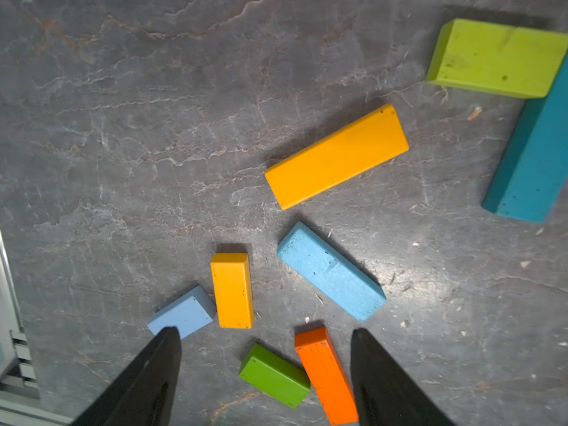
Q: Exercise: find the lateral displacement from the fingertips to the orange block @ 313,344. I need it in cm. Round it.
A: right by 4cm
Q: Exercise: find the lateral displacement from the fingertips to the blue block @ 305,251. I need it in cm. Round it.
A: right by 3cm
Q: Exercise: find the lateral displacement from the fingertips to the yellow block @ 368,142. I need it in cm. Round it.
A: right by 7cm
Q: Homework: given the wrist camera view, must the robot's hand move up or down to point directly at the orange block @ 313,344?
A: down
Q: Advance the TCP 4.9cm along its approach direction: would it remain short of the yellow block @ 368,142? Reply YES or NO.
A: YES
Q: Approach-axis distance from fingertips to the blue block @ 305,251, please. I need it in cm. Round it.
A: approximately 9cm
